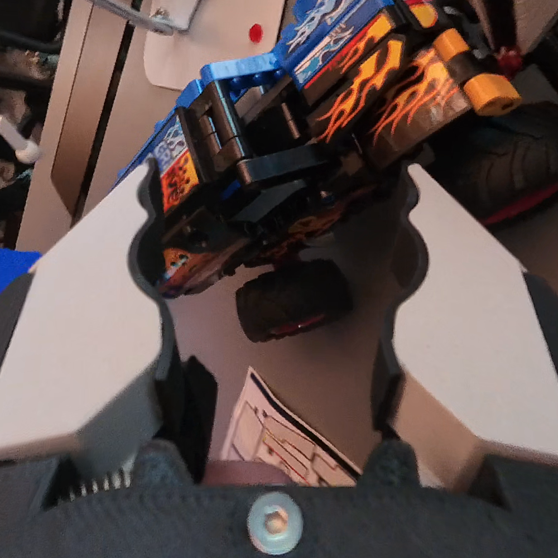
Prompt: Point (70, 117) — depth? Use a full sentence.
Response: In this image, the depth of point (70, 117) is roughly 50.2 cm.

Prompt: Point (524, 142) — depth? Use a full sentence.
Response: In this image, the depth of point (524, 142) is roughly 13.1 cm.

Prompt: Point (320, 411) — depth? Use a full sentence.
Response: In this image, the depth of point (320, 411) is roughly 26.1 cm.

